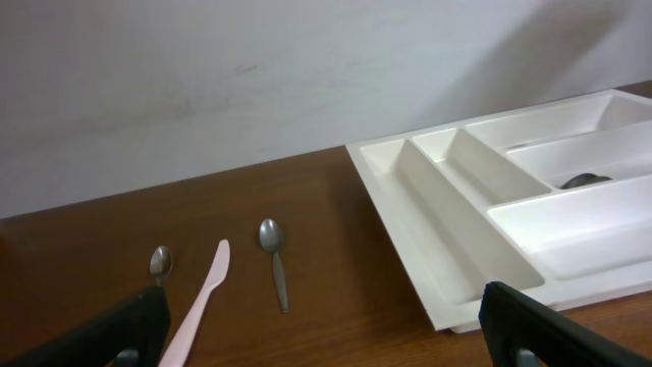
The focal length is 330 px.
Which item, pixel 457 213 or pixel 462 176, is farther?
pixel 462 176

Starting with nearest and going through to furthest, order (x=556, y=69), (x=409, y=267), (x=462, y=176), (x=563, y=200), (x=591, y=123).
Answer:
(x=409, y=267) < (x=563, y=200) < (x=462, y=176) < (x=591, y=123) < (x=556, y=69)

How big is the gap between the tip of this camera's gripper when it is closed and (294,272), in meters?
0.268

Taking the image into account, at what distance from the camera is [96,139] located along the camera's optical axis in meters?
0.570

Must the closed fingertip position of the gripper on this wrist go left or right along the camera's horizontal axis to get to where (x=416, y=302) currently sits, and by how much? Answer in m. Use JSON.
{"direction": "right", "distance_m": 0.081}

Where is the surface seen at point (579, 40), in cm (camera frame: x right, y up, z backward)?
(47.4, 27.1, -61.6)

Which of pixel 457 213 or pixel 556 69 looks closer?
pixel 457 213

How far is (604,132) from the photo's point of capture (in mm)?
418

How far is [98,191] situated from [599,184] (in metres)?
0.751

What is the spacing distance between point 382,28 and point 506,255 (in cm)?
43.1

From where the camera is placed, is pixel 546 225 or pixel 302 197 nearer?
pixel 546 225

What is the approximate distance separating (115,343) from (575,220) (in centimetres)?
39.2

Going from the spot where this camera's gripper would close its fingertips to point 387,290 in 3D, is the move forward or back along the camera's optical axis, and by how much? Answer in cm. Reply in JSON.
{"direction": "forward", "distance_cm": 21.8}

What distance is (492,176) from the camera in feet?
1.377

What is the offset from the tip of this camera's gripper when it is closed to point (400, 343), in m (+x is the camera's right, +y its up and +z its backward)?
(0.060, -0.094, -0.169)

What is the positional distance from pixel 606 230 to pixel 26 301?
25.42 inches

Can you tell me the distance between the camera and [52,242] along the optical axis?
1.623 feet

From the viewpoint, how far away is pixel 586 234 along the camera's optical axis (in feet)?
1.089

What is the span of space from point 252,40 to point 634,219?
0.551m

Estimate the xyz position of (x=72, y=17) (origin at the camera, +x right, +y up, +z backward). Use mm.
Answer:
(-382, 250, -492)

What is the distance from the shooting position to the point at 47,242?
19.57 inches

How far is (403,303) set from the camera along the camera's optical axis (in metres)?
0.297

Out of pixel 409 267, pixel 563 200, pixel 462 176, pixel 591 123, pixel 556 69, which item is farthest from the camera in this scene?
pixel 556 69

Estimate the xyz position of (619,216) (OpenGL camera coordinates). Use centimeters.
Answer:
(29.7, -3.3, -33.2)

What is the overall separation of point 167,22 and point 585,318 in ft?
2.059

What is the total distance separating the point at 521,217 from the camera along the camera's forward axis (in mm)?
323

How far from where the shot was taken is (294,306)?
0.314 meters
